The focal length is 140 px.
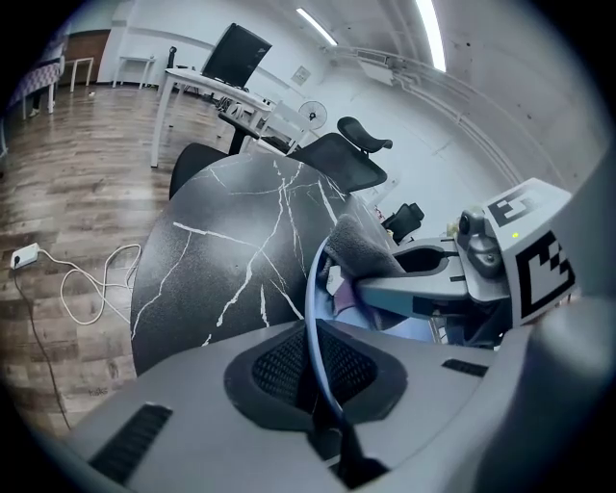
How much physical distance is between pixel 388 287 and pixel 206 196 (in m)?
0.184

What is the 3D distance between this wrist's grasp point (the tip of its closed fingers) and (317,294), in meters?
0.022

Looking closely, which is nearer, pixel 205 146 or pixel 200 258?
pixel 200 258

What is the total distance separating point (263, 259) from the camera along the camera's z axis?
125 millimetres

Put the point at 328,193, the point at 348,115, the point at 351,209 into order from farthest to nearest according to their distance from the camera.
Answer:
the point at 348,115
the point at 351,209
the point at 328,193

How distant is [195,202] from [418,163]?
3.274 metres

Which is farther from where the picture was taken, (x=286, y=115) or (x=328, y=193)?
(x=286, y=115)

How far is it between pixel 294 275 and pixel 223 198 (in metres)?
0.105

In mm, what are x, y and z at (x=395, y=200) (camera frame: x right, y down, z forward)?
(1652, -899, 2421)

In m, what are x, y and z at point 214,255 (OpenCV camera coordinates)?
(-0.069, 0.005, 0.097)

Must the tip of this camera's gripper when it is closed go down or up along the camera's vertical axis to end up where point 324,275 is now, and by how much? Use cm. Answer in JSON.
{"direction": "up", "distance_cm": 2.8}

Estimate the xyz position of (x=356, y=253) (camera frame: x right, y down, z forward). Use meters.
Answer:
(0.044, 0.005, 0.126)

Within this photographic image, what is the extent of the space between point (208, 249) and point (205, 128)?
2.817 m

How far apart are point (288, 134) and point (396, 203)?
89.42 inches

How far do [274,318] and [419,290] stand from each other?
0.358ft

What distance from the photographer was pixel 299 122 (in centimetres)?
103.0

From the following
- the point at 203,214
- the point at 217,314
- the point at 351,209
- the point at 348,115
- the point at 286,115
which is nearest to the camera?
the point at 217,314

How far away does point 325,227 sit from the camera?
237 millimetres

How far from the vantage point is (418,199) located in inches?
85.25

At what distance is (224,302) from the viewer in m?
0.085

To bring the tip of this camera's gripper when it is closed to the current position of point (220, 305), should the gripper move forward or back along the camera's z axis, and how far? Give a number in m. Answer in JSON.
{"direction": "back", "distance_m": 0.028}

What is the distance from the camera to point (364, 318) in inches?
5.55

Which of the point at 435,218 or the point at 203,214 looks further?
the point at 435,218

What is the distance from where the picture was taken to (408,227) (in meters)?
2.193

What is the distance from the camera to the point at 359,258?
0.415 feet

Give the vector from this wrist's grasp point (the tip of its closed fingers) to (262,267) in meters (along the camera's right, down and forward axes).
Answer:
(-0.046, -0.038, 0.009)

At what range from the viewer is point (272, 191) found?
0.652 feet
